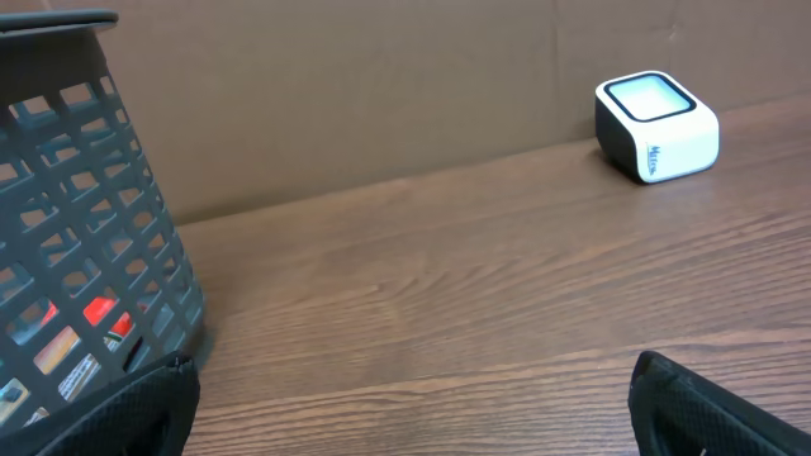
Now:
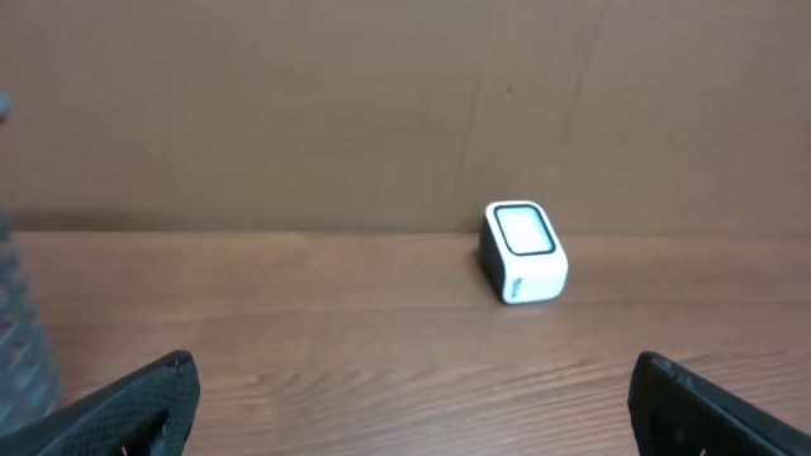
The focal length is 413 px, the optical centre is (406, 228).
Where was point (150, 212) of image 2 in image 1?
[269, 189]
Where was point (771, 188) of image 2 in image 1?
out of view
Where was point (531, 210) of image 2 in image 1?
[653, 78]
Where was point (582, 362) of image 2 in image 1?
[769, 217]
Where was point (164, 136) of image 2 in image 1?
[267, 110]
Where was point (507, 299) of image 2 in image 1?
[645, 177]
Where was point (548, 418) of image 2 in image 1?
[733, 273]
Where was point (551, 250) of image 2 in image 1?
[690, 107]
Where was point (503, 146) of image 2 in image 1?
[600, 22]
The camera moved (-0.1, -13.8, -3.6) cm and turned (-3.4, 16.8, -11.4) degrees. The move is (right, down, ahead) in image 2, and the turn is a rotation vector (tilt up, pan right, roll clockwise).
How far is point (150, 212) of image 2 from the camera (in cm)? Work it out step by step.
Match in image 1: (269, 189)
Lens distortion: small
Corrected for the turn = (269, 189) rotated by (3.4, -16.8, 11.4) degrees = (129, 112)
Disparity in y = 112 - 212 = -100 px
Pixels from centre = 112 - 228 = -116 px
Depth = (focal length · move down - pixels from centre · move ahead) / disparity = (413 · (-13.8) - (-116) · (-3.6)) / (-100) = (-5699.4 - 417.6) / (-100) = -6117 / (-100) = 61.2 cm
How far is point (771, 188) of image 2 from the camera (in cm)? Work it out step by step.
Match in image 1: out of view, so can't triangulate
Depth ≈ 69.6 cm
